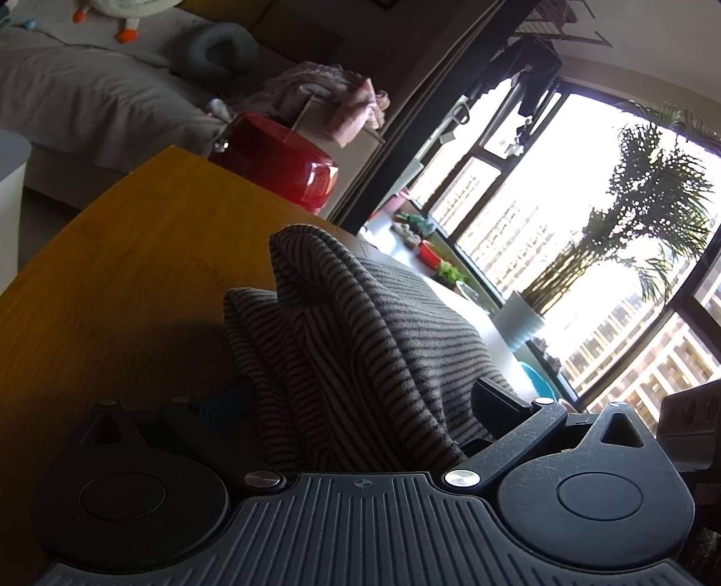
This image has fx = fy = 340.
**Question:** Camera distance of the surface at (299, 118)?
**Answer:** 79.2cm.

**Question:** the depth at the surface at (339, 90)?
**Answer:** 78.4cm.

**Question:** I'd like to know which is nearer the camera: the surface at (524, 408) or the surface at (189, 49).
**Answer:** The surface at (524, 408).

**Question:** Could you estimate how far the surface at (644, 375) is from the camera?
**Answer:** 145.0cm.

